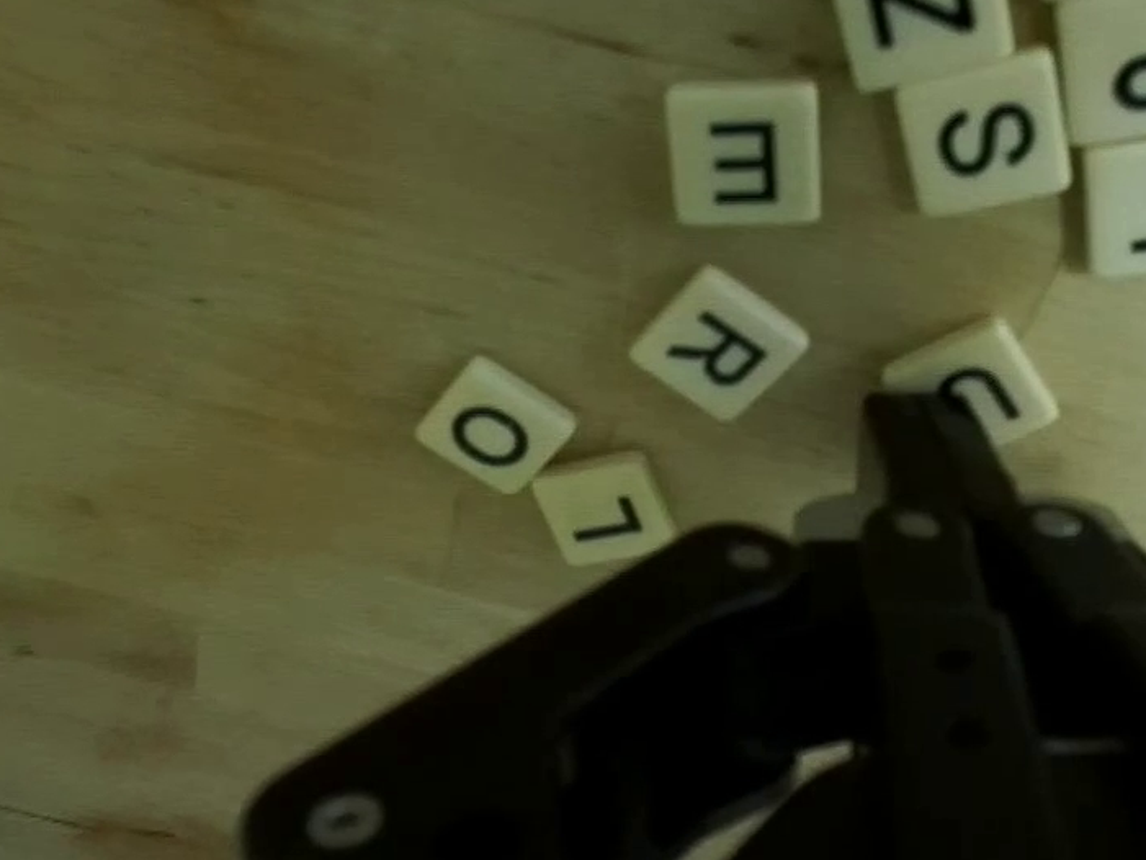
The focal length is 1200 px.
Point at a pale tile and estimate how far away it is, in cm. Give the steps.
Location: (986, 143)
Edges: (906, 149), (1063, 117)
Apparent span = √((1063 − 906)² + (149 − 117)²) = 160 px
Real span ≈ 1.9 cm
Depth = focal length × real span / apparent span = 1200 × 1.9 / 160 = 14.2 cm
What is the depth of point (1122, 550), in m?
0.123
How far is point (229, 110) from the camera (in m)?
0.160
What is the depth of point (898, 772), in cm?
8.3
